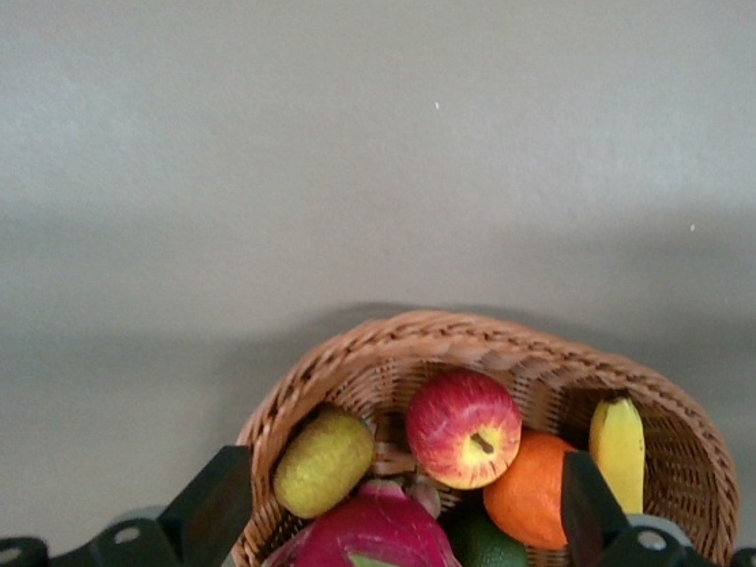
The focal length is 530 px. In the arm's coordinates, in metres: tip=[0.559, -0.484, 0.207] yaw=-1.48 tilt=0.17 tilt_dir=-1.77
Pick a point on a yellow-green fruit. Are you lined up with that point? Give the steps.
Yellow-green fruit: at (323, 462)
Where the gripper would land: (381, 354)
Gap right in the picture ≈ -0.036 m
Gap up in the picture ≈ -0.061 m
Picture right, in the arm's axes = (cos(yaw), sin(yaw)) = (cos(-1.48), sin(-1.48)) = (0.091, -0.996)
Picture up, in the arm's axes = (-sin(yaw), cos(yaw)) = (0.996, 0.091)
Move = gap right · picture right + gap up · picture up = -0.036 · (0.091, -0.996) + (-0.061) · (0.996, 0.091) = (-0.064, 0.030) m
New position = tip + move = (0.559, -0.484) + (-0.064, 0.030) = (0.495, -0.454) m
Length of the move = √((-0.064)² + 0.030²) = 0.071 m
Lined up (within 0.02 m)? 0.071 ≥ 0.02, so no
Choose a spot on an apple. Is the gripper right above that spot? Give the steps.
Apple: at (463, 427)
Where the gripper would land: (381, 354)
Gap right in the picture ≈ 0.046 m
Gap up in the picture ≈ -0.043 m
Picture right, in the arm's axes = (cos(yaw), sin(yaw)) = (cos(-1.48), sin(-1.48)) = (0.091, -0.996)
Picture up, in the arm's axes = (-sin(yaw), cos(yaw)) = (0.996, 0.091)
Move = gap right · picture right + gap up · picture up = 0.046 · (0.091, -0.996) + (-0.043) · (0.996, 0.091) = (-0.039, -0.050) m
New position = tip + move = (0.559, -0.484) + (-0.039, -0.050) = (0.520, -0.534) m
Length of the move = √((-0.039)² + (-0.050)²) = 0.063 m
Lined up (within 0.02 m)? 0.063 ≥ 0.02, so no
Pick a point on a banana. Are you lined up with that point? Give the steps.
Banana: at (619, 450)
Where the gripper would land: (381, 354)
Gap right in the picture ≈ 0.153 m
Gap up in the picture ≈ -0.075 m
Picture right, in the arm's axes = (cos(yaw), sin(yaw)) = (cos(-1.48), sin(-1.48)) = (0.091, -0.996)
Picture up, in the arm's axes = (-sin(yaw), cos(yaw)) = (0.996, 0.091)
Move = gap right · picture right + gap up · picture up = 0.153 · (0.091, -0.996) + (-0.075) · (0.996, 0.091) = (-0.061, -0.159) m
New position = tip + move = (0.559, -0.484) + (-0.061, -0.159) = (0.498, -0.643) m
Length of the move = √((-0.061)² + (-0.159)²) = 0.170 m
Lined up (within 0.02 m)? 0.170 ≥ 0.02, so no
